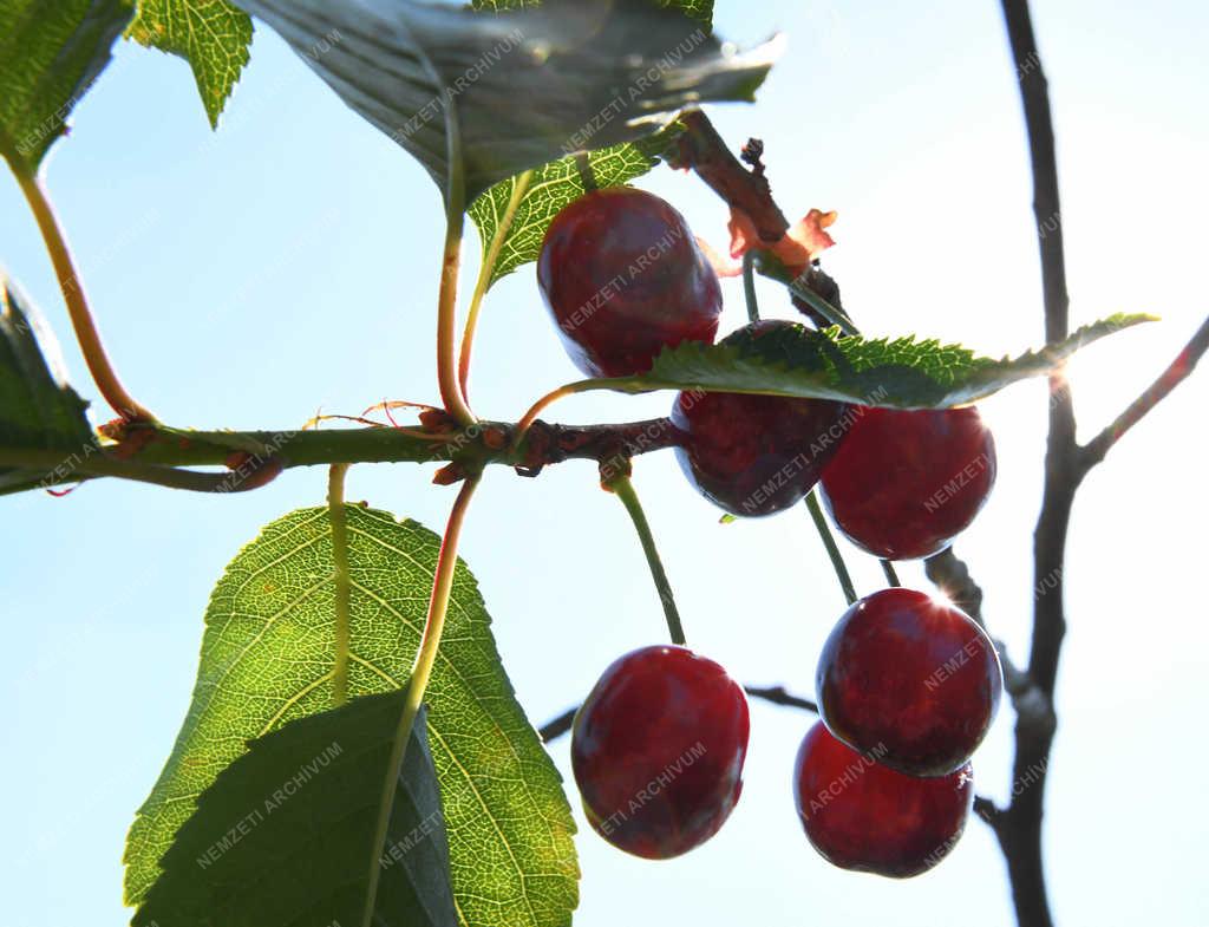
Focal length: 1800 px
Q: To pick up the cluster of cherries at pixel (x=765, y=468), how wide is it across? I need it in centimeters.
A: Just about 5.4cm.
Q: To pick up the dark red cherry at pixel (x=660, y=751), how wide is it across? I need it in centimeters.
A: Just about 2.0cm.
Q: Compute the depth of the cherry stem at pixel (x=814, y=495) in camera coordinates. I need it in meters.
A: About 0.221m.
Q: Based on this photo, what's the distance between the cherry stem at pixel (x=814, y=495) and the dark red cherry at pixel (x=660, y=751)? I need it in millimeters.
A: I get 38mm.
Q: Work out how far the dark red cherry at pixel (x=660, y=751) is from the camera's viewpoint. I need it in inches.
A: Looks like 8.0in.
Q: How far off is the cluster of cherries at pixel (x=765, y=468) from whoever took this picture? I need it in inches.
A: Looks like 7.5in.
